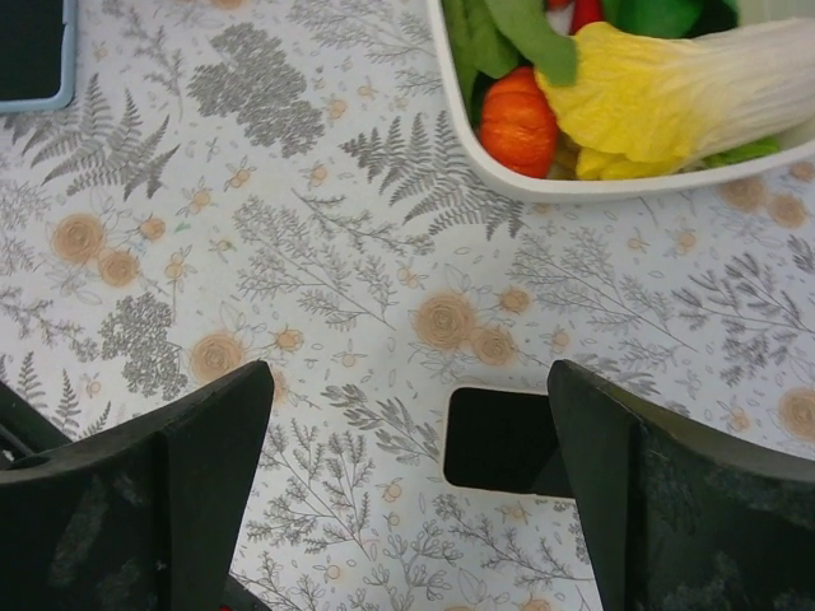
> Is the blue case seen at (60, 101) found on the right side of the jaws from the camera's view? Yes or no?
No
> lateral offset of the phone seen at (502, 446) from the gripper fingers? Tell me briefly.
I'd say 6.6cm right.
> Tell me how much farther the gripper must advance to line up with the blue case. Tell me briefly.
Close to 30.1cm.
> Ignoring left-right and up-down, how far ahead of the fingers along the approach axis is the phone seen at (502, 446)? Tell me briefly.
7.2cm in the pointing direction.
